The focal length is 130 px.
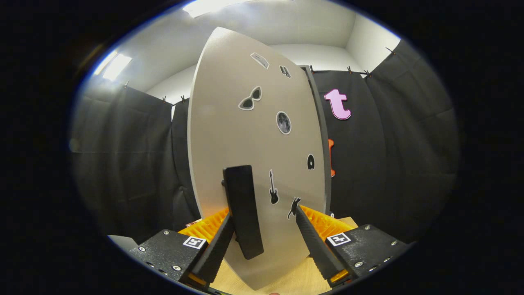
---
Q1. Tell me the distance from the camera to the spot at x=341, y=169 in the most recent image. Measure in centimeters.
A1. 79.9 cm

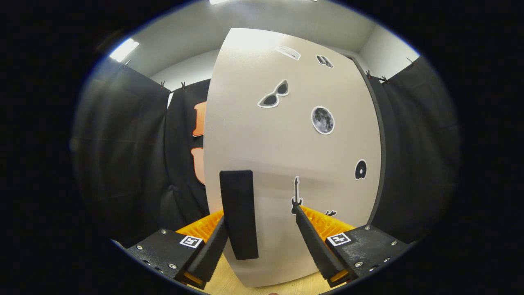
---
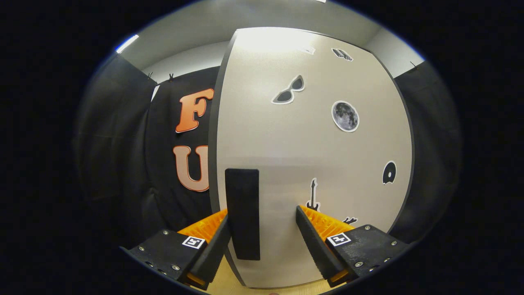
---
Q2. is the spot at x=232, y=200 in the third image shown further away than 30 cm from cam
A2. no

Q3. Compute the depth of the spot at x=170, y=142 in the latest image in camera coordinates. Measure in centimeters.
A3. 60.8 cm

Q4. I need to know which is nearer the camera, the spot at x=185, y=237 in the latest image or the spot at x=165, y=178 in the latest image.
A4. the spot at x=185, y=237 in the latest image

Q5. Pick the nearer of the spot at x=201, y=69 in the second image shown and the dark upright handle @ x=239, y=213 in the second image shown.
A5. the dark upright handle @ x=239, y=213 in the second image shown

